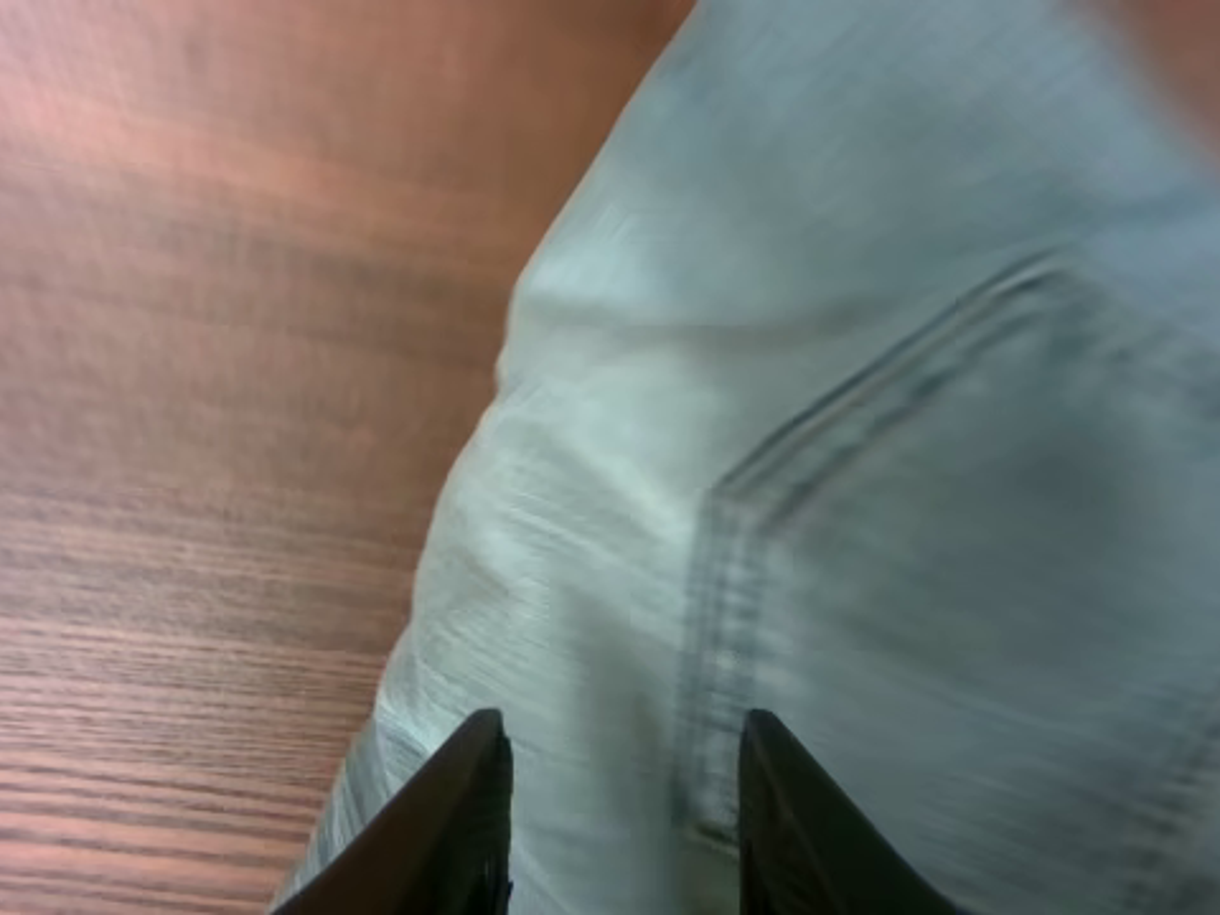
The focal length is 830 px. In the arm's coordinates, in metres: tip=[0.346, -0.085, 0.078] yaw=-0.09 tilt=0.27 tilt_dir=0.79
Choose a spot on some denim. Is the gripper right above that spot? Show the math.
Denim: at (949, 466)
Where the gripper would land: (557, 515)
Offset right in the picture: about 0.094 m
Offset up in the picture: about 0.006 m
Picture right, in the arm's axes = (cos(yaw), sin(yaw)) = (cos(-0.09), sin(-0.09)) = (0.996, -0.090)
Picture up, in the arm's axes = (-sin(yaw), cos(yaw)) = (0.090, 0.996)
Move = offset right * picture right + offset up * picture up = 0.094 * (0.996, -0.090) + 0.006 * (0.090, 0.996) = (0.094, -0.002) m
Goal = tip + move = (0.346, -0.085) + (0.094, -0.002) = (0.440, -0.087) m
Distance to move = sqrt(0.094^2 + (-0.002)^2) = 0.094 m
Lined up (within 0.02 m)? 0.094 >= 0.02, so no
